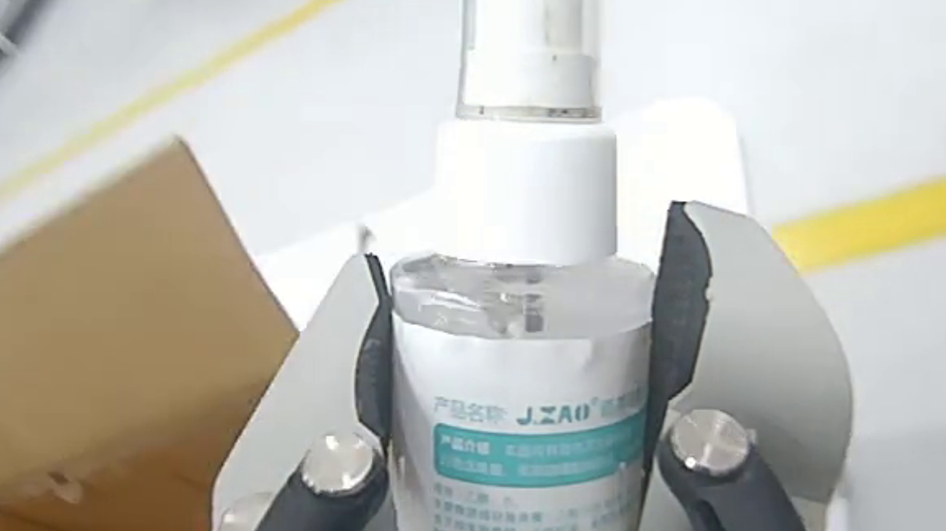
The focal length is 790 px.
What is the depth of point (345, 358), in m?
0.104
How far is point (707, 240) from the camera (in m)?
0.110
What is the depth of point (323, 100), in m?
2.137
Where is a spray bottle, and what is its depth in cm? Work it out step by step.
Location: (522, 325)
Endpoints: (395, 348), (647, 350)
Apparent size = sqrt((647 - 395)^2 + (350 - 348)^2) = 252 px
Actual size: about 3.4 cm
Depth = focal length * actual size / apparent size = 790 * 3.4 / 252 = 10.7 cm
